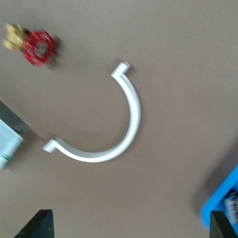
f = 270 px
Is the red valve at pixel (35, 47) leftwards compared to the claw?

yes

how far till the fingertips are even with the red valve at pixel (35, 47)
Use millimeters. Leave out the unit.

226

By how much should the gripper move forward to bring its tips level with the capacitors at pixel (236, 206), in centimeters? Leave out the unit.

24.2

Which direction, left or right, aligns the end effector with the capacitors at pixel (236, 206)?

right

